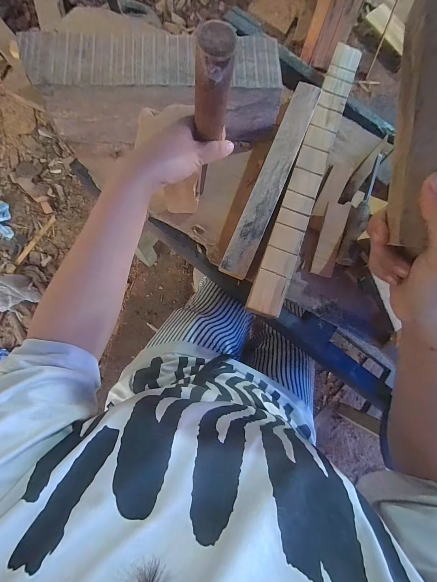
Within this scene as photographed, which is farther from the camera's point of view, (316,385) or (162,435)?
(316,385)

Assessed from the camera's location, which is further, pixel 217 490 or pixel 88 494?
pixel 217 490

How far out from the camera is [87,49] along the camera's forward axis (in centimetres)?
44.5

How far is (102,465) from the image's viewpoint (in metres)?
0.191

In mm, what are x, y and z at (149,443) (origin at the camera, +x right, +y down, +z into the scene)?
(-56, 125, 213)

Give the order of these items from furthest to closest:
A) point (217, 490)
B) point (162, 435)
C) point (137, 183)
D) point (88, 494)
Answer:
1. point (137, 183)
2. point (162, 435)
3. point (217, 490)
4. point (88, 494)

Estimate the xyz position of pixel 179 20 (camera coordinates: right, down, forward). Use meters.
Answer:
(-0.210, -1.447, 1.393)

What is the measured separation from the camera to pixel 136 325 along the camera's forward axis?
43.64 inches

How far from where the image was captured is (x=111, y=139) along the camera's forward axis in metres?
0.488

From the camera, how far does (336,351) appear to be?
497mm

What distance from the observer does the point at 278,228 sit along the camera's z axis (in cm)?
47.8

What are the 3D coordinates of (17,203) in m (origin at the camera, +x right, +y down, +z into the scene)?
(-0.910, -0.395, 1.176)

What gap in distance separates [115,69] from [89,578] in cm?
61.7

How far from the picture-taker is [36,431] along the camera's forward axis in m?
0.218

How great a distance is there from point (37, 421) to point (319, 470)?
25.0 cm

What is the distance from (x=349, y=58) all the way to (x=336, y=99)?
0.104 meters

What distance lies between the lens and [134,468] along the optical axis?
194 mm

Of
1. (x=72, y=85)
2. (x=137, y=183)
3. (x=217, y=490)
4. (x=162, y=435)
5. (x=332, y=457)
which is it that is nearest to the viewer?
(x=217, y=490)

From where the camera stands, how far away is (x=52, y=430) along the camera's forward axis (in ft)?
0.750

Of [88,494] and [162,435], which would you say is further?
[162,435]

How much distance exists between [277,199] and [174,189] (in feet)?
0.622

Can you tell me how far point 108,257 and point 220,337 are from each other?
11.52 inches

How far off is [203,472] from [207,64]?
0.323m
